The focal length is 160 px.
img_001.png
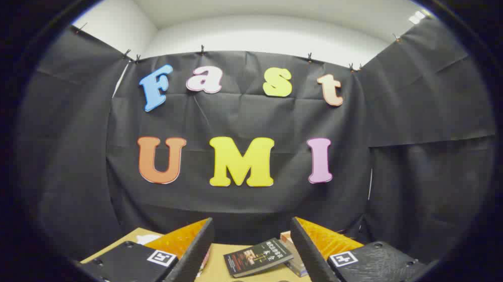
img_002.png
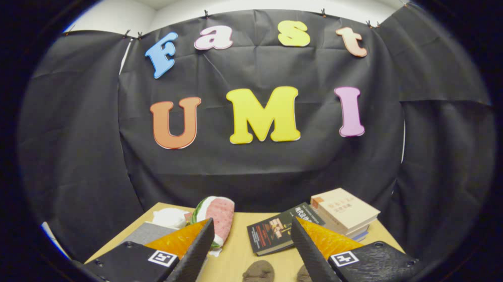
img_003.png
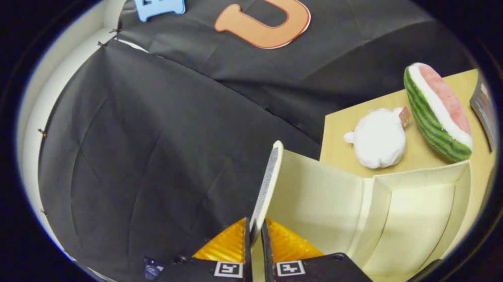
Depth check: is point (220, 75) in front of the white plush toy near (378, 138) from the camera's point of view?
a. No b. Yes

a

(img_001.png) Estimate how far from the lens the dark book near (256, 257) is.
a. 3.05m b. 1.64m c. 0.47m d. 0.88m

c

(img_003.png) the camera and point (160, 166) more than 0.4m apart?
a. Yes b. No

a

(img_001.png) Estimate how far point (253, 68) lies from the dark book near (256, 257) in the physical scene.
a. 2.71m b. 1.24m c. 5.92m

b

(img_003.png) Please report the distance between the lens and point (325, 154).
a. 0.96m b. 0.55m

b

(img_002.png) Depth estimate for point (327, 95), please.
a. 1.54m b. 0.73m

b

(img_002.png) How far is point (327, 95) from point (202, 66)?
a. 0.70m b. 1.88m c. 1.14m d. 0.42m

a

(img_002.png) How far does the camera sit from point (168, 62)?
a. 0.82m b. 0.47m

a

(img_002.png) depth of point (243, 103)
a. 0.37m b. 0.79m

b

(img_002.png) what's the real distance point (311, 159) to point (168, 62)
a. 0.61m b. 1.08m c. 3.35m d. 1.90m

b

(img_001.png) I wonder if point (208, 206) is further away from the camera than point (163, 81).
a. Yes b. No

b

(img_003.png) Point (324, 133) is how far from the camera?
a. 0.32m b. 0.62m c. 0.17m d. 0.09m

b

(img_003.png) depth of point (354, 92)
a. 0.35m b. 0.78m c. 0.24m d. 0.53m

d

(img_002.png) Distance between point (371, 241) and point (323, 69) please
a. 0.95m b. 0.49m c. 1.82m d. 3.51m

a

